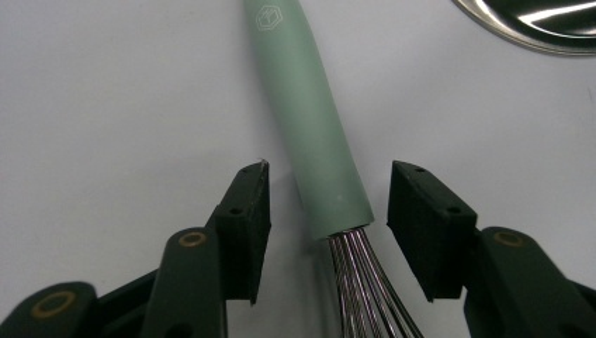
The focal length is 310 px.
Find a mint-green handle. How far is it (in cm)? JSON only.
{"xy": [336, 203], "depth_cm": 10.0}
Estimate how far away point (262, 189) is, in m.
0.085
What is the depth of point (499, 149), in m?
0.139
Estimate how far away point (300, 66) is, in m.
0.113
